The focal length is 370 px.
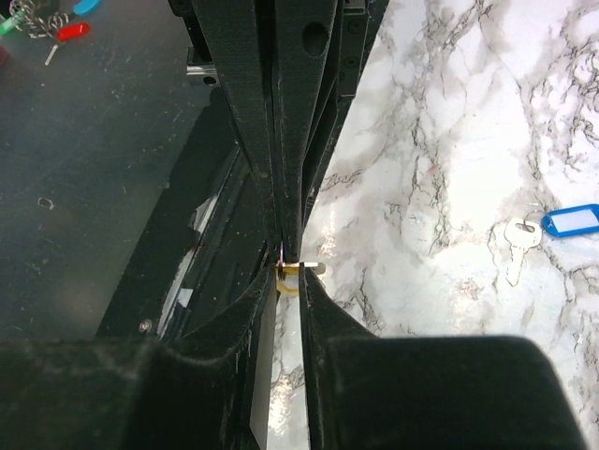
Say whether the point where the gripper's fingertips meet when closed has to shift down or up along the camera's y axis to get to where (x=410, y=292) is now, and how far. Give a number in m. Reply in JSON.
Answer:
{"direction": "down", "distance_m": 0.031}

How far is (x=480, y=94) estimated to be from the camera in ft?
1.10

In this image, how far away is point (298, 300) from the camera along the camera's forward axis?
1.011 ft

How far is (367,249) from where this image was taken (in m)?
0.31

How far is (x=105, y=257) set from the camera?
14.01 inches

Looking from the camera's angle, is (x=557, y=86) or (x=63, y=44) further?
(x=63, y=44)

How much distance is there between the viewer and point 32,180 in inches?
16.27

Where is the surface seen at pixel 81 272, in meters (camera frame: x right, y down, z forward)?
(-0.215, 0.044, 0.355)

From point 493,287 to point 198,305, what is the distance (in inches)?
9.46

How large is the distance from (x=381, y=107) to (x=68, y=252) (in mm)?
342

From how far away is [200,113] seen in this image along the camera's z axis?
1.294 ft

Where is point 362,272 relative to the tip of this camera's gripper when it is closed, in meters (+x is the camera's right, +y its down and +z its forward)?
(0.055, 0.017, 0.151)

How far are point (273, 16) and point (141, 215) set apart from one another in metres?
0.30

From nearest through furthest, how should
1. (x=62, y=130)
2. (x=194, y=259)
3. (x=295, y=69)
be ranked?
(x=295, y=69) < (x=194, y=259) < (x=62, y=130)

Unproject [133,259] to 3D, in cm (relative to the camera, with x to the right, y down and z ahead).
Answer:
(-16.1, 3.1, 34.8)

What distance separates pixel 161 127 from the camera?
1.312ft

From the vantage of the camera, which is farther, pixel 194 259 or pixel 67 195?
pixel 67 195

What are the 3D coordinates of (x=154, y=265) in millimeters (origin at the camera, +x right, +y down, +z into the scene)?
(-137, 36, 341)

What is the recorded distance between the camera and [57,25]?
19.68 inches

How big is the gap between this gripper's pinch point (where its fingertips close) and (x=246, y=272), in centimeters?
18.0

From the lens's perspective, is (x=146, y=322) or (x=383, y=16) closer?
(x=146, y=322)

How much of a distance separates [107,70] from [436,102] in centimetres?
39.3

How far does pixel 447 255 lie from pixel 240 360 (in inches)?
10.06

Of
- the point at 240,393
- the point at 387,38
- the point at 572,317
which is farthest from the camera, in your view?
the point at 387,38

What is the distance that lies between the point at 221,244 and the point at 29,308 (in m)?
0.20

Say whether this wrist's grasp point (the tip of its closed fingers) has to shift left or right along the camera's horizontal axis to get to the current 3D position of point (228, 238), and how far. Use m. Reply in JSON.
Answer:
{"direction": "left", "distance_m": 0.061}

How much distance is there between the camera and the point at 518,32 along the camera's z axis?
349 mm
